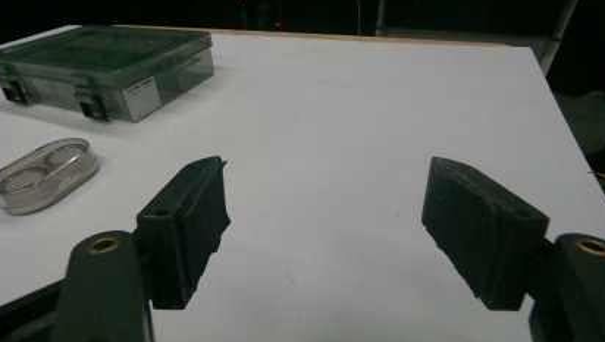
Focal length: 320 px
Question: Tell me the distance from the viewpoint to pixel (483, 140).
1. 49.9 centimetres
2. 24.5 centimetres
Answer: 2.

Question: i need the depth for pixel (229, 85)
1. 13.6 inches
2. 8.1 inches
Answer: 1.

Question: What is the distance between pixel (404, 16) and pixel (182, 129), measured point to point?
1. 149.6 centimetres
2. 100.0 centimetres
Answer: 1.

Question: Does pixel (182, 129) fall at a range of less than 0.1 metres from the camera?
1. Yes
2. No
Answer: 2.

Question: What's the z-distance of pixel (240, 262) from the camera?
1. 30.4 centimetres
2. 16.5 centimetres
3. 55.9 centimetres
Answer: 2.

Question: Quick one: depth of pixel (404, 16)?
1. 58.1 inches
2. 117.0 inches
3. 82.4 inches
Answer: 1.

